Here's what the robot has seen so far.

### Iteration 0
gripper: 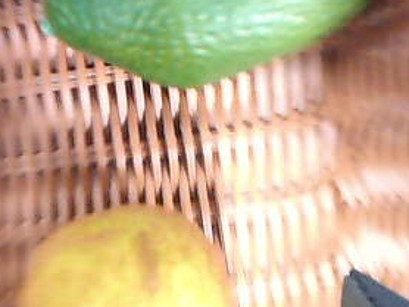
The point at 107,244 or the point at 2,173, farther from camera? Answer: The point at 2,173

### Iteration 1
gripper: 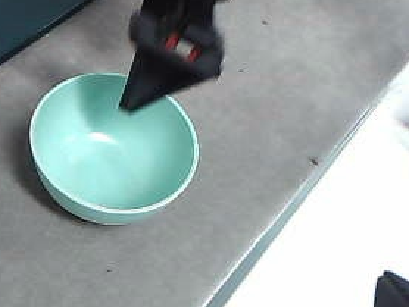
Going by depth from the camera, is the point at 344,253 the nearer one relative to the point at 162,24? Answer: No
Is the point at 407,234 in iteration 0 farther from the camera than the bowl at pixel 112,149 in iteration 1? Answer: No
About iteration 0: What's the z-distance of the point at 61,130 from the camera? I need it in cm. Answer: 19.9 centimetres
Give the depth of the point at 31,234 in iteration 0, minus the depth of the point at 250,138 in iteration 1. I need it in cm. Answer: -36.4 centimetres
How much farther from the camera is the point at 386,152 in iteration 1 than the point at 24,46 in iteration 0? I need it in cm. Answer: 40.1 centimetres
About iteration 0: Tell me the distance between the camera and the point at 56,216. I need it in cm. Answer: 20.2 centimetres
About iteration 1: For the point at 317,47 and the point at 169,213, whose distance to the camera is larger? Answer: The point at 317,47
